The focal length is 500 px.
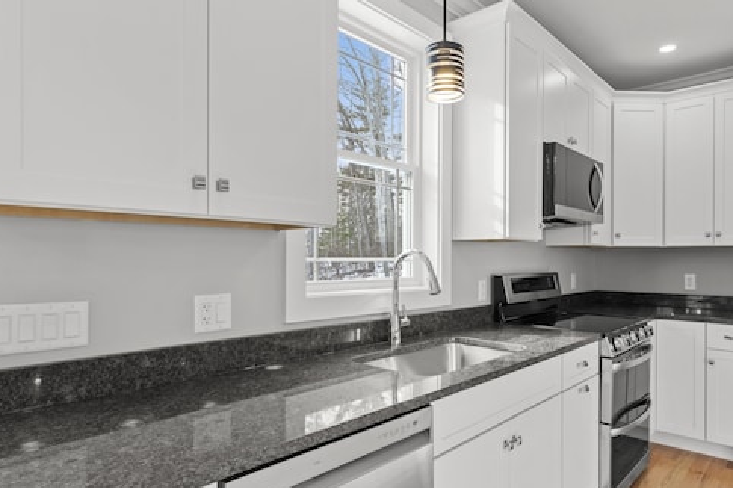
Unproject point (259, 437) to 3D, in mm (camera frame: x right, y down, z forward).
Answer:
(-215, 392, 1013)

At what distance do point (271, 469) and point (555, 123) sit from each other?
7.99 ft

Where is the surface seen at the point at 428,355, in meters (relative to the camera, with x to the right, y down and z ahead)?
(0.27, 0.49, 2.13)

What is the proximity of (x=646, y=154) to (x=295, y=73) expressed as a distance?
3012 millimetres

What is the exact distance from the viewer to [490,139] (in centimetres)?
239

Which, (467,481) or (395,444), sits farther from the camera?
(467,481)

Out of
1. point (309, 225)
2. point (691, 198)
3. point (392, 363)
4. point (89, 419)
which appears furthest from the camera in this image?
point (691, 198)

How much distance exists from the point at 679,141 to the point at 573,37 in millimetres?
1104

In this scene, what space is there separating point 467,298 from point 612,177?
1.72 metres

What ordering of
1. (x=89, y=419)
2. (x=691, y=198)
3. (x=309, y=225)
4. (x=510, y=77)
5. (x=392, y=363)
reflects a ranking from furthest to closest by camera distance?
(x=691, y=198) > (x=510, y=77) > (x=392, y=363) > (x=309, y=225) > (x=89, y=419)

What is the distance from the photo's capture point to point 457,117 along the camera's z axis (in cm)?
251

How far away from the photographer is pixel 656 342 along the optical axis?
3193mm

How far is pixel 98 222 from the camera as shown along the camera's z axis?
1.36m

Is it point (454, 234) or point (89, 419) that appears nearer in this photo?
point (89, 419)

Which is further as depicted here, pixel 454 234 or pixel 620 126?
pixel 620 126

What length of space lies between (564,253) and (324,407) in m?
2.87

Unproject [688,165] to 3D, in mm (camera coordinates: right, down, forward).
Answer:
(2229, -543, 3323)

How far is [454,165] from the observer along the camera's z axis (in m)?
2.51

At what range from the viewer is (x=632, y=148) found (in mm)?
3501

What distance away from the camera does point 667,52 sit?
3.22 metres

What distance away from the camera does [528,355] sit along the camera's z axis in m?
1.84

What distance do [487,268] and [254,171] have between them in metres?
1.74

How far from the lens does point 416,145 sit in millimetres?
2438
